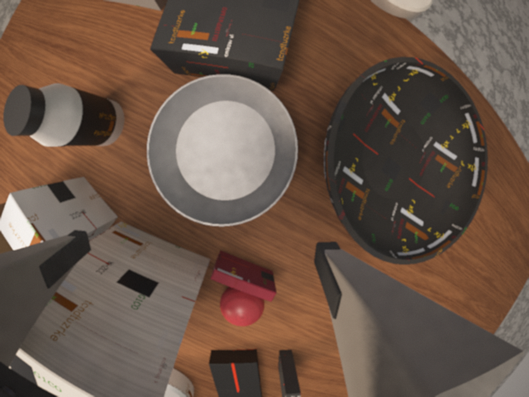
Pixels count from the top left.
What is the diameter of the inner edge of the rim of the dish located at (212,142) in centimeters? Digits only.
10.4
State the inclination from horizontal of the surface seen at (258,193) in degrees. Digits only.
61
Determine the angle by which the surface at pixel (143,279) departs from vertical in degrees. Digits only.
0
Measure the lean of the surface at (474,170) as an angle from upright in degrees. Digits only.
17
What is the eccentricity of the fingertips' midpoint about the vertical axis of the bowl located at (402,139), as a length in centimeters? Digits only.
16.6
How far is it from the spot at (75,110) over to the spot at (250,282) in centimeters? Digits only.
17.6
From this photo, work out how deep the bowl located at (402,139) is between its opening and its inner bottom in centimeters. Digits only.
4.6
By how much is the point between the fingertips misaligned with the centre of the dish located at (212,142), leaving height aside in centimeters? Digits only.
4.3
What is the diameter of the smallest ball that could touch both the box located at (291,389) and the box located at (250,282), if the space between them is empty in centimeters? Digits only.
9.5
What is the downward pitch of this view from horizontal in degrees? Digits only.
79
